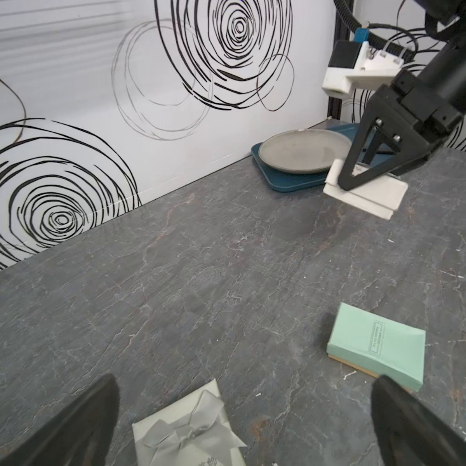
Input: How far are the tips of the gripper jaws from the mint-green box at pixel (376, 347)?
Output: Something like 20.1 centimetres.
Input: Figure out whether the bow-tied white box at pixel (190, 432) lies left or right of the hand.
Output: I'm going with left.
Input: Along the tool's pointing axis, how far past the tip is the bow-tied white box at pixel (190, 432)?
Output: Looks like 5.2 centimetres.
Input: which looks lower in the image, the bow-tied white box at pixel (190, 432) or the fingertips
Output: The bow-tied white box at pixel (190, 432) is lower in the image.
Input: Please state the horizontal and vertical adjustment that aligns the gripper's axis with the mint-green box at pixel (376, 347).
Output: You'd move 12.3 centimetres to the right and 11.2 centimetres down.
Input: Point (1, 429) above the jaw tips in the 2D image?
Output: No.
